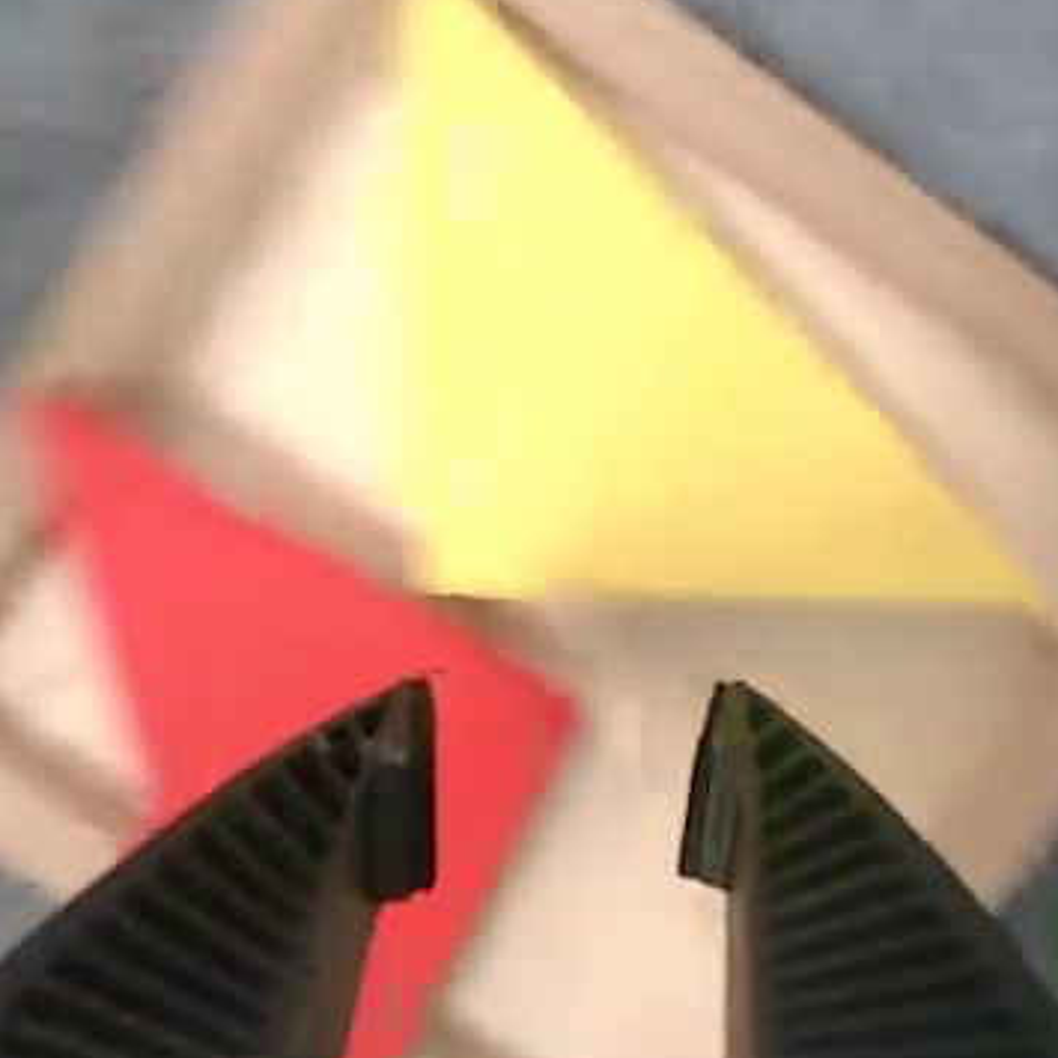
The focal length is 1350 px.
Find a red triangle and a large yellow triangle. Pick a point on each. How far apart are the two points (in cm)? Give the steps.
Red triangle: pixel (248, 639), depth ≈ 15.4 cm
Large yellow triangle: pixel (627, 430), depth ≈ 14.8 cm
Difference in the image plane ≈ 4.8 cm
Depth difference = 15.4 − 14.8 = 0.6 cm
Distance = √(difference in the image plane² + depth difference²) = √(4.8² + 0.6²) = 4.8 cm
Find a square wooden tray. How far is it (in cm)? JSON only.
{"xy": [216, 311], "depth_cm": 15.5}
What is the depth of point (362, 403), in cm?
15.4
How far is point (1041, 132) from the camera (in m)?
0.151
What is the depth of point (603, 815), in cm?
15.7
